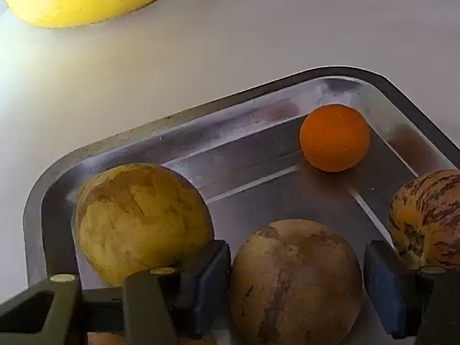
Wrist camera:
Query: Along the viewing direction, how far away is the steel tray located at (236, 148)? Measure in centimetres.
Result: Close to 23.7 centimetres.
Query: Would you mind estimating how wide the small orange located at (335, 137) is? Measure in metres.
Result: It's about 0.033 metres across.
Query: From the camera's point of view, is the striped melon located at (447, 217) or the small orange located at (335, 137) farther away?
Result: Farther: the small orange
